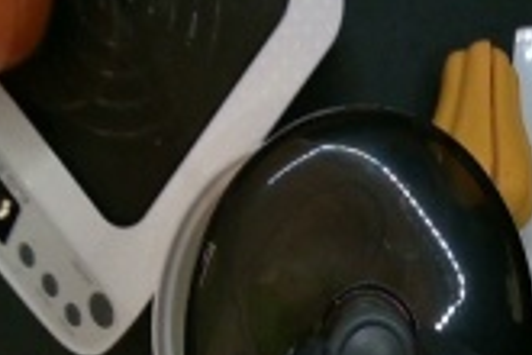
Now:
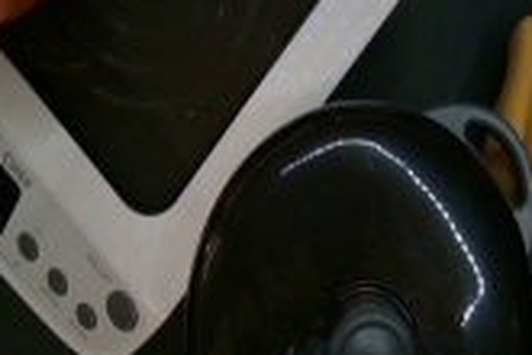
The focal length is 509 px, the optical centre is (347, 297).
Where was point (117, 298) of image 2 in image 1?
[97, 299]
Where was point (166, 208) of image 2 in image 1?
[136, 221]
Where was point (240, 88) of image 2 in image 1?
[199, 120]
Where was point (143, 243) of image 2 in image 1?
[118, 251]
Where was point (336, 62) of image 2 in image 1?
[279, 96]
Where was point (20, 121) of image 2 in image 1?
[21, 150]
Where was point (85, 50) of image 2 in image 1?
[74, 91]
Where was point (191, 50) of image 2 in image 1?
[159, 89]
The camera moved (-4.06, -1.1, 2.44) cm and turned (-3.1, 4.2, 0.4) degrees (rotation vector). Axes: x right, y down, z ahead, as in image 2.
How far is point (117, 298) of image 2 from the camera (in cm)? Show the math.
Match in image 1: (97, 299)
Lens distortion: small
Corrected for the turn = (97, 299) rotated by (3.1, -4.2, -0.4) degrees = (48, 273)
Disparity in x = 48 - 117 = -69 px
Pixels from centre = 48 - 347 = -299 px
Depth = (focal length * move right - pixels from centre * move ahead) / disparity = (509 * (-4.06) - (-299) * 2.44) / (-69) = (-2066.54 - (-729.56)) / (-69) = -1336.98 / (-69) = 19.4 cm
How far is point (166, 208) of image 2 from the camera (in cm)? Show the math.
Match in image 1: (136, 221)
Lens distortion: small, but non-square pixels can throw off triangulation
Depth by eye ≈ 18.7 cm
